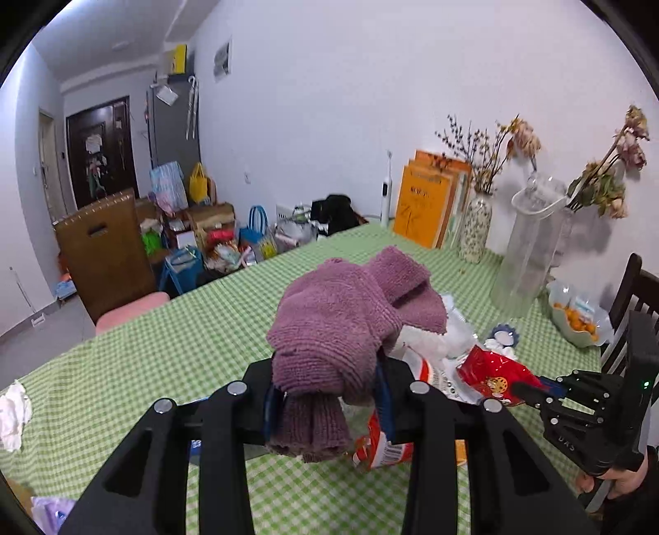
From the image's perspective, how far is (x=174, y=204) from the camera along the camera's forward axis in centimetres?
207.1

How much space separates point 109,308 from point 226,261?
0.831 m

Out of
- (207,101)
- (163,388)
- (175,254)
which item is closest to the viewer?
(163,388)

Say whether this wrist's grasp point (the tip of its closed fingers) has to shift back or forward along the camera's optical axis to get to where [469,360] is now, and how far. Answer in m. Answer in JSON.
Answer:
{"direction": "forward", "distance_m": 0.094}

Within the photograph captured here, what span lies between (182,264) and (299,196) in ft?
2.786

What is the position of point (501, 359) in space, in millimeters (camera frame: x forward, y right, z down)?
(197, 172, 82)

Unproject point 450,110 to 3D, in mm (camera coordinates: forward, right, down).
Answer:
(568, 371, -501)

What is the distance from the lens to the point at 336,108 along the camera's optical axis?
88.8cm

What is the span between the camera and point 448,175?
0.569m

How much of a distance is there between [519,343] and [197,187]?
277.5cm

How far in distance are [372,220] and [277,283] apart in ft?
1.880

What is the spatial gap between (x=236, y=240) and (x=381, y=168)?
48.01 inches

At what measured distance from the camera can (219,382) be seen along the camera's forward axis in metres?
0.306

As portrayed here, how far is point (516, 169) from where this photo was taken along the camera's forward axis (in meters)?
0.496

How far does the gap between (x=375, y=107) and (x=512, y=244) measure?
0.692 metres

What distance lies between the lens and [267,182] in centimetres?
148.3

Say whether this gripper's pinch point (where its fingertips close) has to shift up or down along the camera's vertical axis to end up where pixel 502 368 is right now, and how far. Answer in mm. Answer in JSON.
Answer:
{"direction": "down", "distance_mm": 56}

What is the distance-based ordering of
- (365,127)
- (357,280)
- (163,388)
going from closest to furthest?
(357,280)
(163,388)
(365,127)

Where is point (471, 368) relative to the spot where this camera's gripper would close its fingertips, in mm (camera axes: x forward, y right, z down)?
(92, 152, 61)

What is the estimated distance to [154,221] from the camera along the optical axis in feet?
8.693

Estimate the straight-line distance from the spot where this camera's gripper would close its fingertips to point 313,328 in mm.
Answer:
45

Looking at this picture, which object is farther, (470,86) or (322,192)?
(322,192)

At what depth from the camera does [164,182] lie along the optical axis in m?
1.904

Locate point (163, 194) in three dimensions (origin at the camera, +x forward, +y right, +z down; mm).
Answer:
(1962, -1566, -797)

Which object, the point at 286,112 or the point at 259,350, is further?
the point at 286,112

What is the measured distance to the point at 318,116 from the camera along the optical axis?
0.976m

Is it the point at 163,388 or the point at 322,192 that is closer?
the point at 163,388
